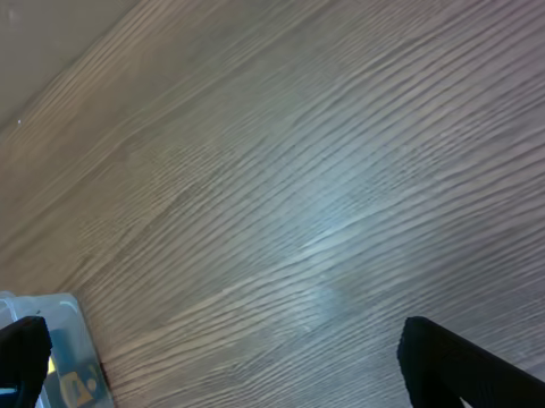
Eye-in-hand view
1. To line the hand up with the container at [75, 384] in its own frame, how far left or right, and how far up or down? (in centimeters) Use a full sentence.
The gripper should go 16.0 cm to the left and 27.9 cm down.
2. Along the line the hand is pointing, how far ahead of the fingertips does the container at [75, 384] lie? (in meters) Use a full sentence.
Counting only the direction the gripper points, the container at [75, 384] is ahead of the jaw tips by 0.210 m.
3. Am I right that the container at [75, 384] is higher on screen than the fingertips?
No.
